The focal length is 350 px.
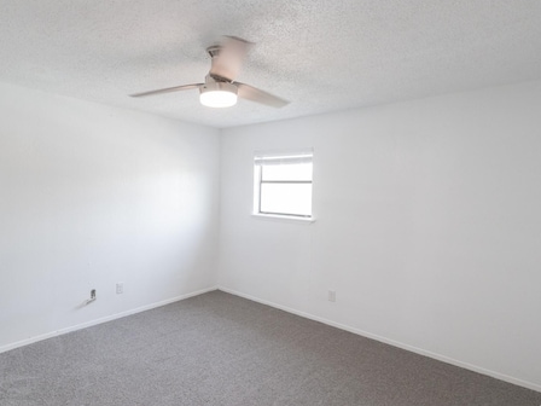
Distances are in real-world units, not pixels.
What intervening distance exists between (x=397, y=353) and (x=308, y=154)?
2197mm

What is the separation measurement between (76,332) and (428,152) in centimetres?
376

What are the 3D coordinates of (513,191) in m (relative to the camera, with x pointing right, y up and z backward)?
(1.87, 0.10, -2.96)

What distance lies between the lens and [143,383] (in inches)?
101

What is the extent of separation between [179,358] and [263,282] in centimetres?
172

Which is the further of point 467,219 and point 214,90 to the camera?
point 467,219

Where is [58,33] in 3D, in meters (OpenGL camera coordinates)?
(-1.21, 0.97, -1.84)

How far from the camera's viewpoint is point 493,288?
3073 mm

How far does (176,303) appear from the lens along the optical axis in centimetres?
429

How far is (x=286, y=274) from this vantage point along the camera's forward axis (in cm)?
430

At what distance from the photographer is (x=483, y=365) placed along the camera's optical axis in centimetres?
312

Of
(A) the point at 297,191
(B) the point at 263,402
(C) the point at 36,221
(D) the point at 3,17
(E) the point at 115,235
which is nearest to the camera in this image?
(D) the point at 3,17

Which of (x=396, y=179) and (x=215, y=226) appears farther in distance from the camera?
(x=215, y=226)

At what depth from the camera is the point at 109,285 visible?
3.65 m

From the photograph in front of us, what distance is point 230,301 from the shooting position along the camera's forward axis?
4517 millimetres

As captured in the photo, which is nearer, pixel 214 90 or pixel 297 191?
pixel 214 90

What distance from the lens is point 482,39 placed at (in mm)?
2076

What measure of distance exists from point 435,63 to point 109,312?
12.3 ft

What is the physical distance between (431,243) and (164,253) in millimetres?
2903

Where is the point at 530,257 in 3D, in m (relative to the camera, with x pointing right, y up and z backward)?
(1.95, -0.41, -2.91)

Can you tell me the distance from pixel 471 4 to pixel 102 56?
2099 millimetres

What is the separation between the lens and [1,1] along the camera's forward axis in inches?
59.2

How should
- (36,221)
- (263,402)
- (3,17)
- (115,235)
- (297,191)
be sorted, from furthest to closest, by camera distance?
(297,191) → (115,235) → (36,221) → (263,402) → (3,17)
